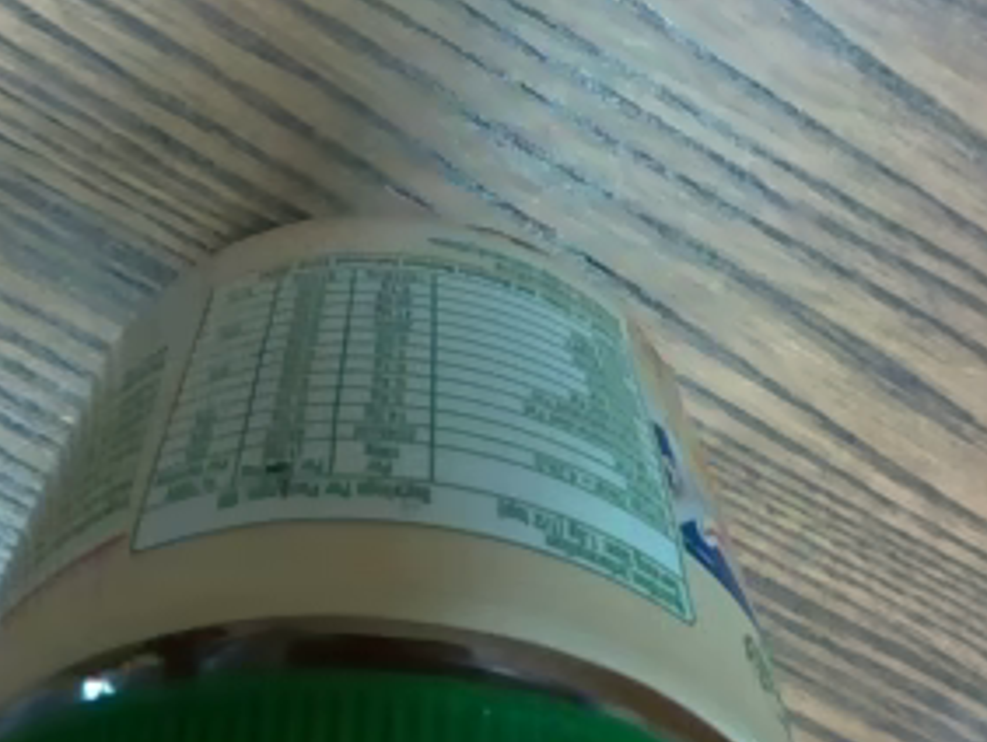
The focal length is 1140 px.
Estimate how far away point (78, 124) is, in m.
0.143
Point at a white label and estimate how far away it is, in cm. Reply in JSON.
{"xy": [407, 386], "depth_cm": 8.3}
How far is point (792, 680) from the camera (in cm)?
16.4
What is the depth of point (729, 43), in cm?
14.4
